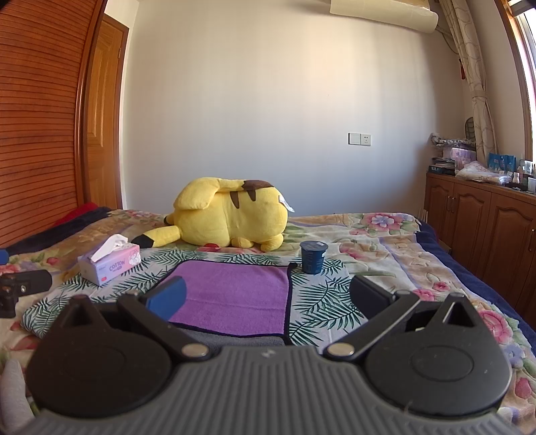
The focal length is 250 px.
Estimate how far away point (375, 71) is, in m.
1.47
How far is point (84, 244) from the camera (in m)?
0.65
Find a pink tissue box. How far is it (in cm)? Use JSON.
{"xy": [112, 265], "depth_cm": 48.6}
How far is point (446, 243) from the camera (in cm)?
133.4
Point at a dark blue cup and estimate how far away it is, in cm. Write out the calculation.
Position in the image: (313, 251)
Opposite edges: (314, 241), (314, 274)
Apparent size = 274 - 241 = 33 px
Real size ≈ 7.9 cm
Distance = focal length × real size / apparent size = 250 × 7.9 / 33 = 59.8 cm
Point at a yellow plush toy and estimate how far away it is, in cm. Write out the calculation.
Position in the image: (239, 213)
Opposite edges: (212, 243), (214, 177)
Apparent size = √((214 - 212)² + (243 - 177)²) = 66 px
Real size ≈ 21.2 cm
Distance = focal length × real size / apparent size = 250 × 21.2 / 66 = 80.3 cm
